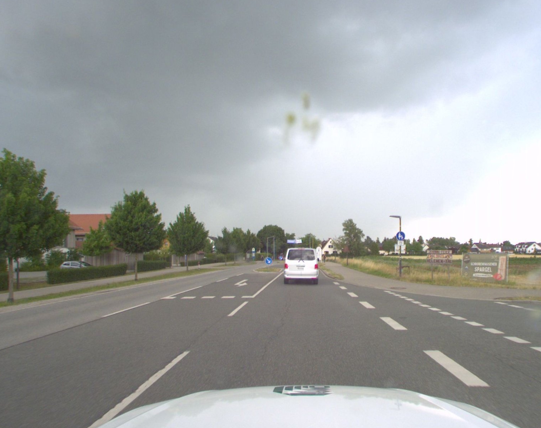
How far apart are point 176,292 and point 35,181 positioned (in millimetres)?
8782

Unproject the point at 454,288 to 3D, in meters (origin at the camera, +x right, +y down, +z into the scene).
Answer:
(8.55, 3.40, 15.13)

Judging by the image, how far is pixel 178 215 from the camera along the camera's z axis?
41136mm

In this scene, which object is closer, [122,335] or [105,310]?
[122,335]

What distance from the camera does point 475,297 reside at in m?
12.4

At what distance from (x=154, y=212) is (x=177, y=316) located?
21.8 m

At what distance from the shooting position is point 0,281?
22.8 metres

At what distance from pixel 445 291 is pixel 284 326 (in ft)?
33.8

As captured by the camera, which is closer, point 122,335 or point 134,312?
point 122,335

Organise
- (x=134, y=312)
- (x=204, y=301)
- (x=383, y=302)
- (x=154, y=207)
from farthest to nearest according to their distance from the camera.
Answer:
(x=154, y=207), (x=204, y=301), (x=383, y=302), (x=134, y=312)

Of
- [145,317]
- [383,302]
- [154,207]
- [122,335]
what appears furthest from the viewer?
[154,207]

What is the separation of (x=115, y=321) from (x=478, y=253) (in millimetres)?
20982

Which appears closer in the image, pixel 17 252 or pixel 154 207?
pixel 17 252

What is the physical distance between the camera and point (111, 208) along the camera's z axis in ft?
91.9

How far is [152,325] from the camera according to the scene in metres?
7.78

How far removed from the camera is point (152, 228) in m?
29.1

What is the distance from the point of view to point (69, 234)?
18406 millimetres

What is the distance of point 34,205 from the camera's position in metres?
16.3

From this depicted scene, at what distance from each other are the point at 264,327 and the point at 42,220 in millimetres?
14938

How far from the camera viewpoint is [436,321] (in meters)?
7.35

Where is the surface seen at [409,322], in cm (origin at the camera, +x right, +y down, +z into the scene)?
(307, 234, 720)

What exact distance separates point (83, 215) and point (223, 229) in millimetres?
31295

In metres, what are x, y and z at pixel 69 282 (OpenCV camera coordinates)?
(-16.38, 5.63, 29.37)
